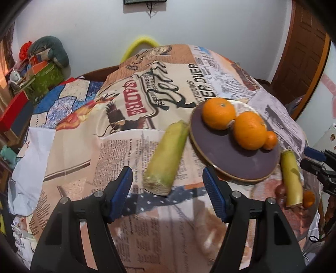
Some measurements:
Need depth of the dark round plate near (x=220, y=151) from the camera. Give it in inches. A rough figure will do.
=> 8
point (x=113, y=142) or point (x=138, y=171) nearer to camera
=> point (x=138, y=171)
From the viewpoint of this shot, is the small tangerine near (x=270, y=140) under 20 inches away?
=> yes
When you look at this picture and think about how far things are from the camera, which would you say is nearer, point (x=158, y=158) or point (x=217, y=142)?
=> point (x=158, y=158)
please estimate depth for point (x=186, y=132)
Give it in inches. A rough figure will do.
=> 8
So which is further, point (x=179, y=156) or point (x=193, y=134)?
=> point (x=193, y=134)
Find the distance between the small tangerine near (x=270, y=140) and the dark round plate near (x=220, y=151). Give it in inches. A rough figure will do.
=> 4
